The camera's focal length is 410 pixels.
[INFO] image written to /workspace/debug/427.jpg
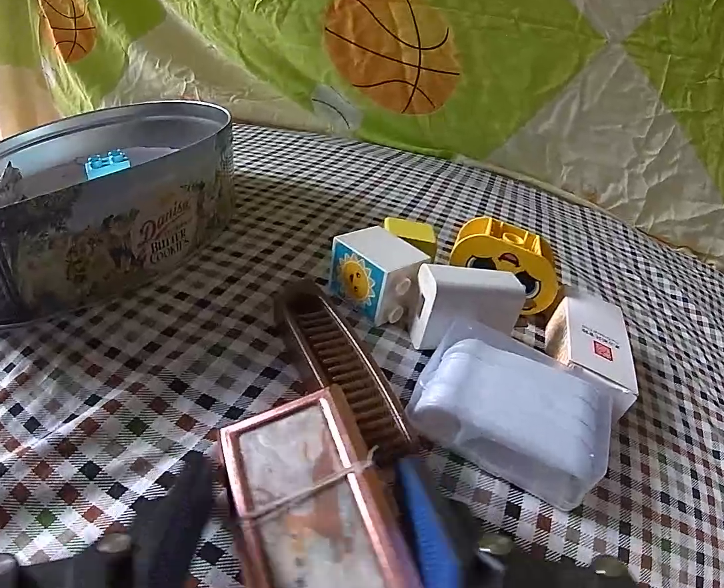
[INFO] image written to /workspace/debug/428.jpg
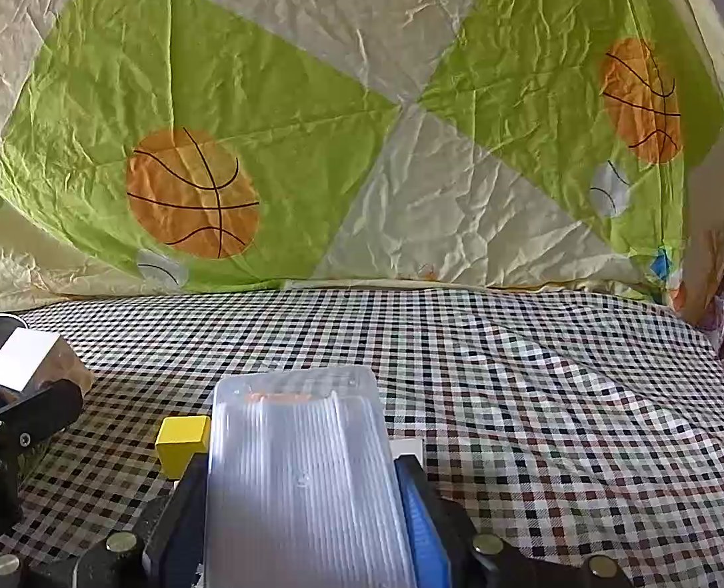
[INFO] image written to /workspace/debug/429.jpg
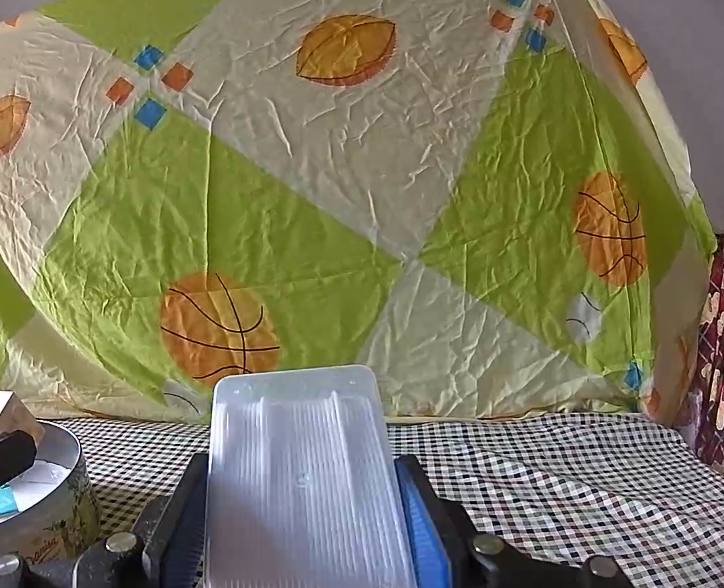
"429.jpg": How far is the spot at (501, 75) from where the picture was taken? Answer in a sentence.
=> That's 19.5 inches.
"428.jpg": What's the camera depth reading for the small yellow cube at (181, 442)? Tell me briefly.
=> 7.6 inches.
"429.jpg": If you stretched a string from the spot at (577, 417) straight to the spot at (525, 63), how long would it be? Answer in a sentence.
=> It comes to 19.4 inches.
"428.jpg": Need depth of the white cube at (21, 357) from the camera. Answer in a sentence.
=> The white cube at (21, 357) sits about 4.9 inches away.
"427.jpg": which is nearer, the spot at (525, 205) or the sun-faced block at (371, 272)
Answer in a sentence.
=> The sun-faced block at (371, 272) is nearer.
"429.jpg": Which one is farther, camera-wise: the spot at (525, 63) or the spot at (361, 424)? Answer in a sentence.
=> The spot at (525, 63) is further.
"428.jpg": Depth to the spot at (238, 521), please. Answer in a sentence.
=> The depth is 3.5 inches.
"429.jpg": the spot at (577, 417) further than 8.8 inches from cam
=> yes
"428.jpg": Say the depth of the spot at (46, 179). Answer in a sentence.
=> It's 15.3 inches away.
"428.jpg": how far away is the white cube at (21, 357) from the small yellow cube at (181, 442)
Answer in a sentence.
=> My estimate is 3.9 inches.
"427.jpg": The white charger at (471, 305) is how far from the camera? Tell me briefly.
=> Approximately 6.9 inches.
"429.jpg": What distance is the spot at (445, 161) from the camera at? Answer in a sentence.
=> The spot at (445, 161) sits about 19.4 inches away.
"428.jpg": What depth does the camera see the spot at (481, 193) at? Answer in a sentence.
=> Its depth is about 16.8 inches.
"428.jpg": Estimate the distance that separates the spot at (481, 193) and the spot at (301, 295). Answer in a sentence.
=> The distance is about 9.2 inches.
